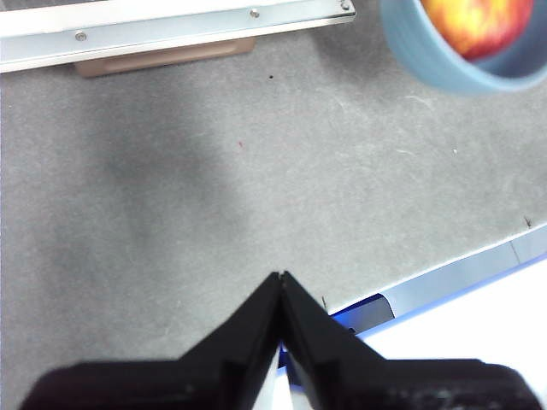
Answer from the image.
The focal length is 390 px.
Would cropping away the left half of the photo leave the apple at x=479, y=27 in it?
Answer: yes
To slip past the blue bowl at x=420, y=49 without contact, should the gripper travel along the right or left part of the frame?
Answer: left
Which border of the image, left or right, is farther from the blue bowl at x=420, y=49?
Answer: left
